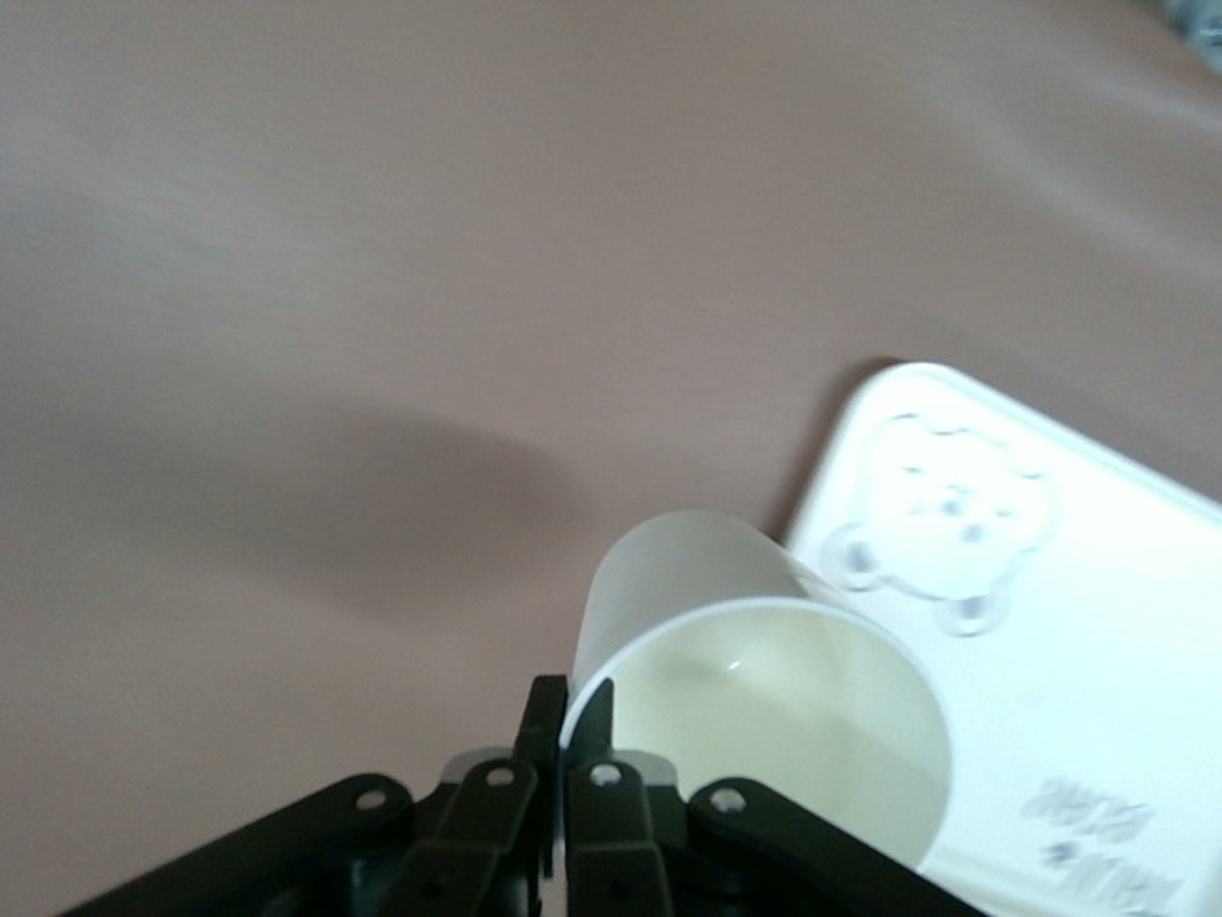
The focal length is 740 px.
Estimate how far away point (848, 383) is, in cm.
31.7
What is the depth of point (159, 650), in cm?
28.5
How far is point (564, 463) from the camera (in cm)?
30.1
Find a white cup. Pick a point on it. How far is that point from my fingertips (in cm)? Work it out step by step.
Where the fingertips would meet: pixel (570, 746), depth ≈ 16.4 cm
White cup: pixel (764, 698), depth ≈ 20.2 cm
Forward = object depth - fingertip depth = 20.2 - 16.4 = 3.8 cm
Right of the fingertips ≈ 5.1 cm
Down from the fingertips ≈ 0.1 cm
Straight-line distance = sqrt(forward^2 + right^2 + down^2) = sqrt(3.8^2 + 5.1^2 + 0.1^2) = 6.4 cm
